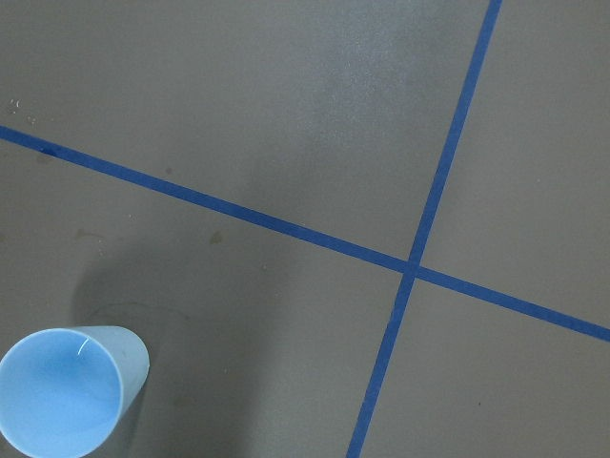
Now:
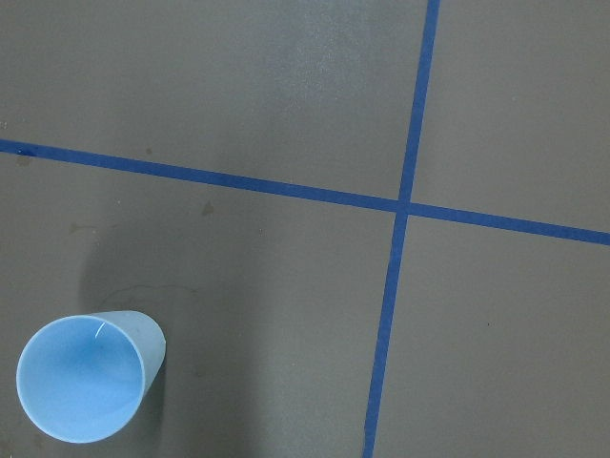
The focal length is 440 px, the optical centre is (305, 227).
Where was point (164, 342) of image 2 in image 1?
[148, 365]
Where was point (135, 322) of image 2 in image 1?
[122, 342]
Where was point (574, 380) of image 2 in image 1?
out of view
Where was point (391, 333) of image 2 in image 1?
[378, 395]
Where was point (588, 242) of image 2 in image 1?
[593, 337]
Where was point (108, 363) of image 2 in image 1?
[87, 376]
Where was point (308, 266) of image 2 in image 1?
[306, 312]
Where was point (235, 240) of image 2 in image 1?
[238, 274]
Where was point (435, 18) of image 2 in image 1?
[472, 89]
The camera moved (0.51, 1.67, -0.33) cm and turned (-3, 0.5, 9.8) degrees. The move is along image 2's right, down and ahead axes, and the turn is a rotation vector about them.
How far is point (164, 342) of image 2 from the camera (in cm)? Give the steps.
Same point in image 1: (148, 365)
Lens distortion: small
With the camera's turn undone = (148, 365) rotated by (3, -0.5, -9.8) degrees = (170, 365)
Parallax in y = 365 − 342 = 23 px
Pixels from centre = 365 − 227 = 138 px
Depth = (focal length × move down − pixels from centre × move ahead) / parallax = (440 × 1.67 − 138 × (-0.33)) / 23 = (734.8 − (-45.54)) / 23 = 780.34 / 23 = 33.9 cm
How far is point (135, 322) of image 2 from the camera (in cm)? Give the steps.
Same point in image 1: (122, 342)
Lens distortion: small
With the camera's turn undone = (122, 342) rotated by (3, -0.5, -9.8) degrees = (140, 347)
Parallax in y = 347 − 322 = 25 px
Pixels from centre = 347 − 227 = 120 px
Depth = (focal length × move down − pixels from centre × move ahead) / parallax = (440 × 1.67 − 120 × (-0.33)) / 25 = (734.8 − (-39.6)) / 25 = 774.4 / 25 = 31.0 cm
